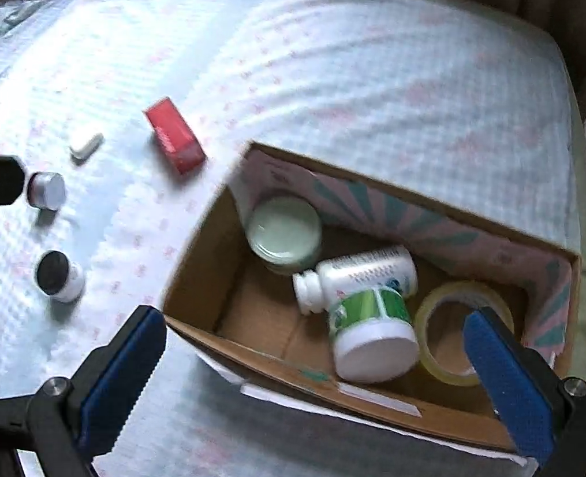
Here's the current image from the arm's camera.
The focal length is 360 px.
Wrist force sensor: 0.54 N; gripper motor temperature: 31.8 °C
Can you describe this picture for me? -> A gripper is held over an open cardboard box containing a few containers and a roll of tape, with several small items lying nearby on a patterned cloth.
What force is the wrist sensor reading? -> The wrist force sensor reads 0.54 N.
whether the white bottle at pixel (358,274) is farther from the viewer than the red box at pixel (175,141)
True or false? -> false
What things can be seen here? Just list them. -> Open box, bottles and tubs, tape roll, small red box, patterned fabric, gripper fingers
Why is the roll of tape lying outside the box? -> It isn't; the tape is inside the box.
